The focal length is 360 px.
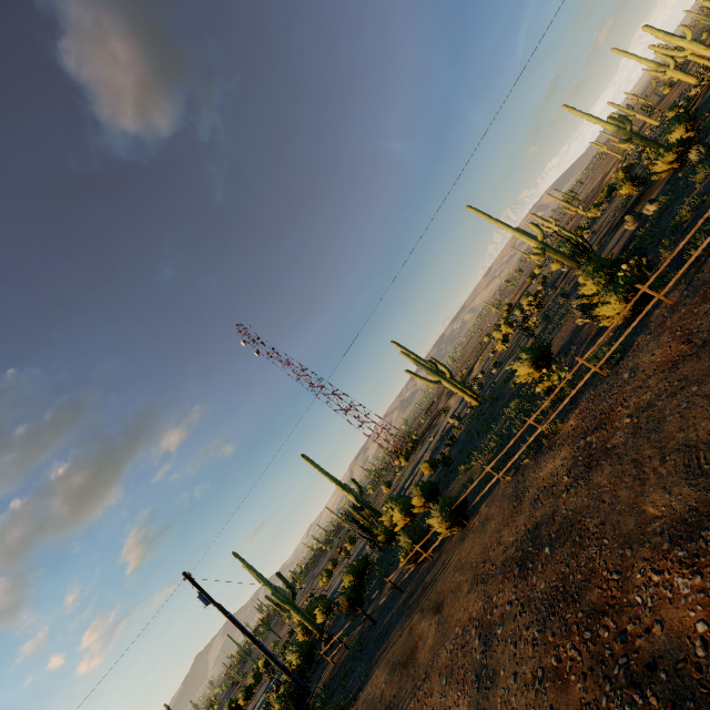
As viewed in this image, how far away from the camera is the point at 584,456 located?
29.2 ft

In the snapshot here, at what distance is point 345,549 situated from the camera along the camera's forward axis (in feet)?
219

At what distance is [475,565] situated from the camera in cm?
1082

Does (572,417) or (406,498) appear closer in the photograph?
(572,417)

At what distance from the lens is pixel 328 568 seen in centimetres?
6500

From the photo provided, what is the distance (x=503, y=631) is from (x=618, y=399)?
6163 mm

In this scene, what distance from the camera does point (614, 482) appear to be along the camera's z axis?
704cm

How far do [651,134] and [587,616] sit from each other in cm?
7943

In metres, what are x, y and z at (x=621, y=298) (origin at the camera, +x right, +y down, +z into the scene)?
(8.74, -1.83, 11.62)

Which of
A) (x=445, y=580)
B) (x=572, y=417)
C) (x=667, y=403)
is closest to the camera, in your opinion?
(x=667, y=403)

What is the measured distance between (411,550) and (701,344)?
1302 cm

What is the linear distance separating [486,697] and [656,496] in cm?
467

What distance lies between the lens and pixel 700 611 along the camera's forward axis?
4.02 meters

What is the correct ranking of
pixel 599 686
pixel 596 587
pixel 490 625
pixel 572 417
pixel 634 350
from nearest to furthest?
pixel 599 686
pixel 596 587
pixel 490 625
pixel 634 350
pixel 572 417

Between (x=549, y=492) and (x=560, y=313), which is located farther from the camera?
(x=560, y=313)

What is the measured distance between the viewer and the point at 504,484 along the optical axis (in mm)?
13164

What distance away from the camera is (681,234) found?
43.3ft

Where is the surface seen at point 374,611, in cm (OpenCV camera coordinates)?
(99, 1306, 1805)

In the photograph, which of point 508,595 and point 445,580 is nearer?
point 508,595

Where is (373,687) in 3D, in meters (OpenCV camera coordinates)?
(0.62, 11.21, 11.98)

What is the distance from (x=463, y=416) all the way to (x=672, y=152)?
25.4 metres

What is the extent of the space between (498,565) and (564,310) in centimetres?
2065

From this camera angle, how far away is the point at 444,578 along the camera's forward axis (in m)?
12.6
